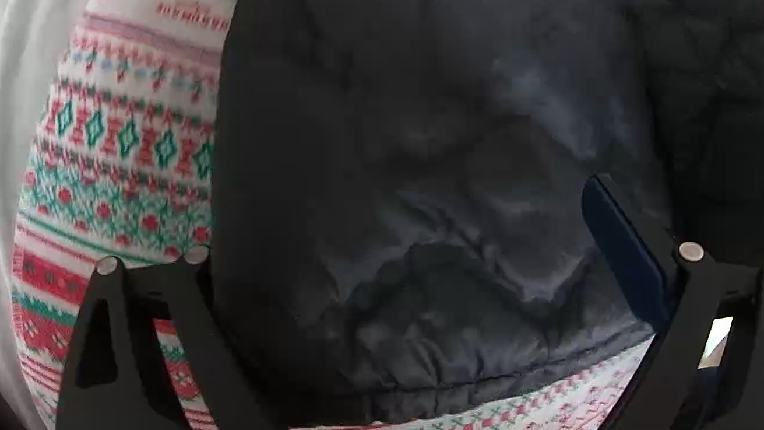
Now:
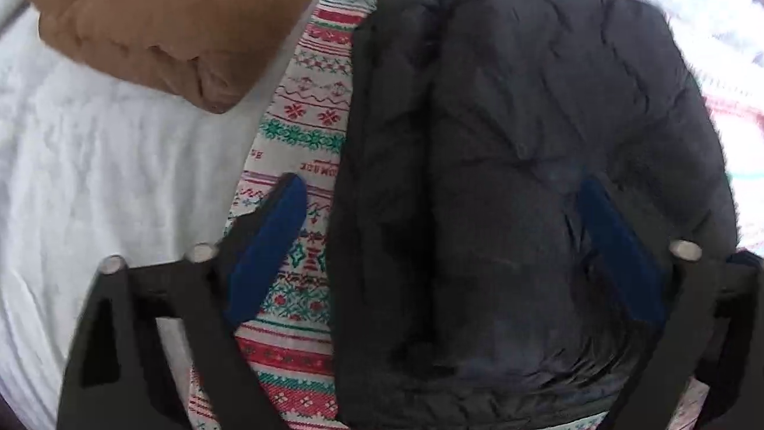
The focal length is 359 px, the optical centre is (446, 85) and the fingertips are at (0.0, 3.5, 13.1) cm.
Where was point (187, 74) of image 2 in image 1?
out of view
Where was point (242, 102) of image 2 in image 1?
out of view
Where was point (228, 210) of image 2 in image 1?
[54, 70]
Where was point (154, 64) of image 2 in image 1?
out of view
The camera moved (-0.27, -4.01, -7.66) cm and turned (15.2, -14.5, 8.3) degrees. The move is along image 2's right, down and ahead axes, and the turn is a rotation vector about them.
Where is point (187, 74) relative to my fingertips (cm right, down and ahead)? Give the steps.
Same point in image 1: out of view, so can't triangulate
Estimated depth ≈ 22.8 cm
Right of the camera ≈ -20.4 cm
Down from the camera ≈ -0.9 cm
Offset = (right, down, depth) − fingertips = (-20.4, -0.9, 22.8) − (0.0, 3.5, 13.1) = (-20.4, -4.4, 9.7) cm
Is that point where the fingertips would close? no
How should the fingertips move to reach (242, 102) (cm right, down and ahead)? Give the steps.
Same point in image 1: out of view, so can't triangulate
Estimated depth ≈ 26.4 cm
Right of the camera ≈ -17.1 cm
Down from the camera ≈ 1.4 cm
Offset = (right, down, depth) − fingertips = (-17.1, 1.4, 26.4) − (0.0, 3.5, 13.1) = (-17.1, -2.1, 13.3) cm
Is that point where the fingertips would close? no
